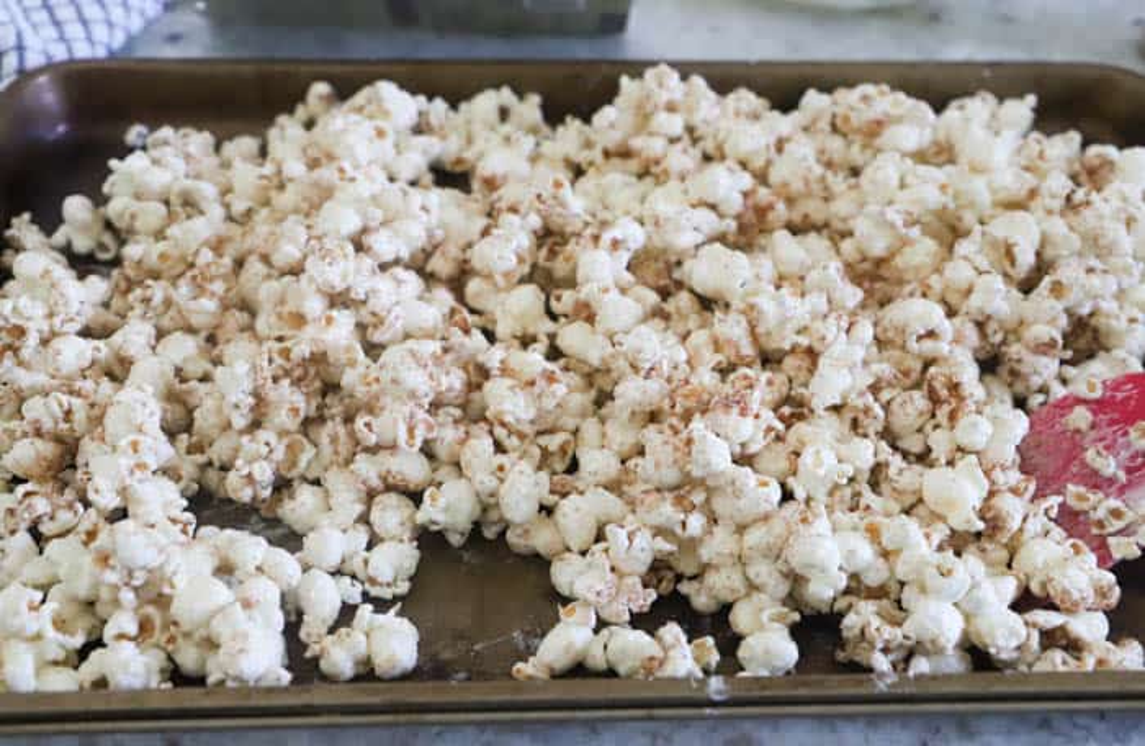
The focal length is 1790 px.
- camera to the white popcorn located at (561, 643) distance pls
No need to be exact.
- 57 centimeters.
